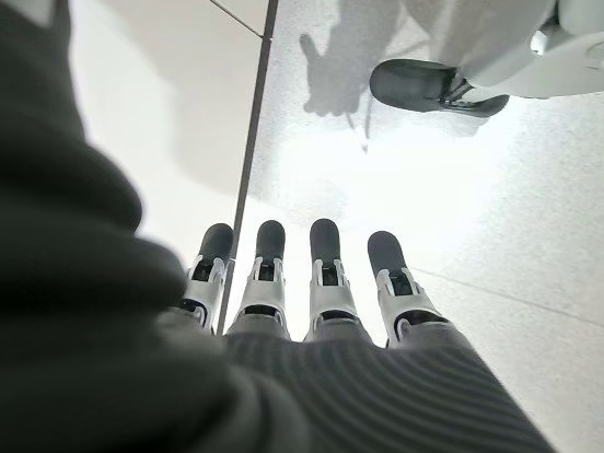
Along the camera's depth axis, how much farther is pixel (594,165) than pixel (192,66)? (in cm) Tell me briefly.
17.1 centimeters more distance.
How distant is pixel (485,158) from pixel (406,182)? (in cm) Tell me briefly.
Around 10.7 centimeters.
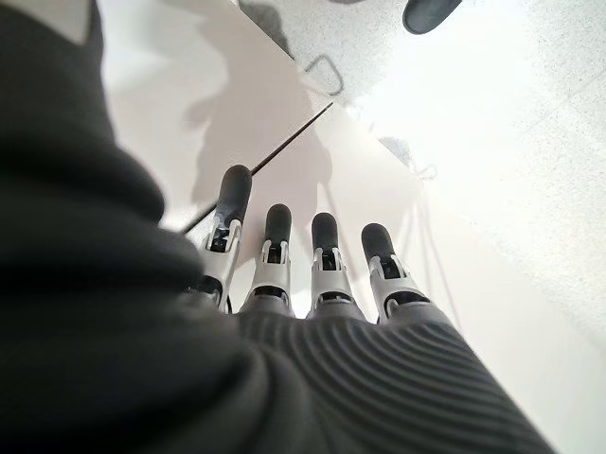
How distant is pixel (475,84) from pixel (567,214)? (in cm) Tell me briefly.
Around 29.5 centimeters.
